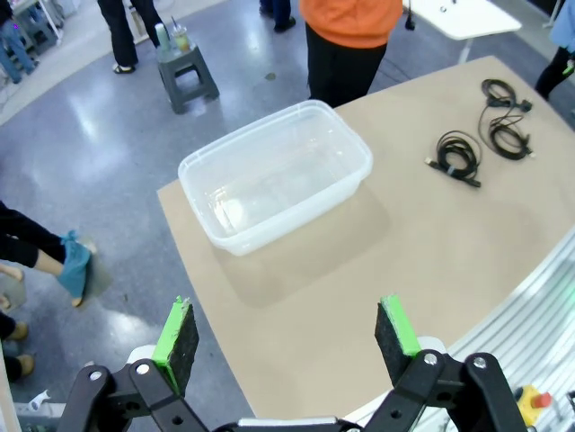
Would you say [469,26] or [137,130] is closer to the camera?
[469,26]

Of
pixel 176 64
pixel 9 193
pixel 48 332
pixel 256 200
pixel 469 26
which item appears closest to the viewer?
pixel 256 200

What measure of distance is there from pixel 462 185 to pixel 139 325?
148.9 centimetres

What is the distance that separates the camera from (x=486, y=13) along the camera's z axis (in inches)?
42.29

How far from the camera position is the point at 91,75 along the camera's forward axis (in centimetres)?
245.3

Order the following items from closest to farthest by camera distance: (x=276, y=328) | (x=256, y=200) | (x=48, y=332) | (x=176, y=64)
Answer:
(x=276, y=328) < (x=256, y=200) < (x=48, y=332) < (x=176, y=64)

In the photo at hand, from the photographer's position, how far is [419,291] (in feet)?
1.874

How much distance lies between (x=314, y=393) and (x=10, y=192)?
106.10 inches

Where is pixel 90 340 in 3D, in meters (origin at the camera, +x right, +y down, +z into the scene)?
(-1.025, 0.616, 1.410)

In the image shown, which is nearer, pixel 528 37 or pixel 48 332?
pixel 48 332

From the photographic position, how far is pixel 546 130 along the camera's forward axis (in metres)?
0.741

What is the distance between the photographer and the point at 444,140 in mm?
731

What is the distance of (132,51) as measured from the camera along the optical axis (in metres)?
2.188

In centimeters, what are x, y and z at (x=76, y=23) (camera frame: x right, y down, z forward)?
(-287.3, -271.4, 319.2)

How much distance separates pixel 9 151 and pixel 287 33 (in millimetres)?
2706

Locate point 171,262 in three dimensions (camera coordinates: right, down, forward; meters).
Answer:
(-0.589, 0.203, 1.585)

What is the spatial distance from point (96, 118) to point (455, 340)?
2619 millimetres

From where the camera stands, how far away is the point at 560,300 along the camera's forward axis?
25.88 inches

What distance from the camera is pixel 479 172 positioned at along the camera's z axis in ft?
2.240

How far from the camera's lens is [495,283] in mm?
561

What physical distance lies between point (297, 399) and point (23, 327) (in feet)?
5.934

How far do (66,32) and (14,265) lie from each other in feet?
11.112
